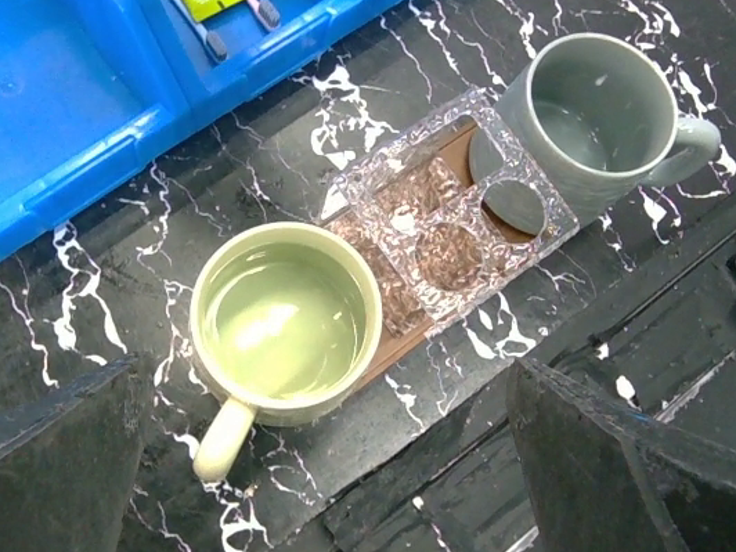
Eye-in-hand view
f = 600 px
the point at (x=269, y=166) z distance from camera - 0.421 m.
line length the point at (x=454, y=360) to the point at (x=410, y=454) - 0.070 m.
direct distance the point at (x=338, y=311)–the point at (x=320, y=462) - 0.100 m.
the point at (x=430, y=186) camera distance - 0.405 m.
distance from camera to the point at (x=410, y=454) - 0.388 m.
viewer distance to the point at (x=320, y=462) - 0.375 m.
nearer the camera, the point at (x=454, y=360) or the point at (x=338, y=311) - The point at (x=338, y=311).
depth at the point at (x=206, y=512) - 0.356 m.
